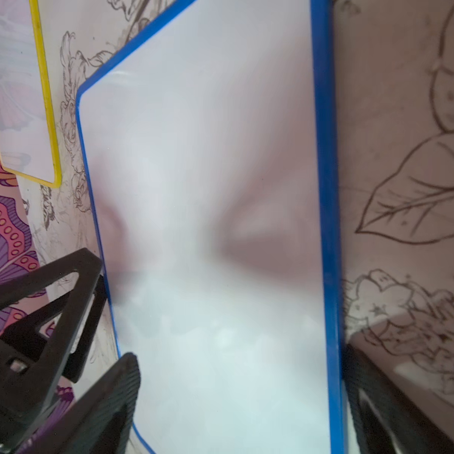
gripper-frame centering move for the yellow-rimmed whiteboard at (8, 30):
276 mm left, then 143 mm up.
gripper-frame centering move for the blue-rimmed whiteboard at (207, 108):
17 mm left, then 79 mm up.
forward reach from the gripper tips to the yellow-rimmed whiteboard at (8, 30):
295 mm.
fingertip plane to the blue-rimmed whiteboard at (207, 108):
68 mm.
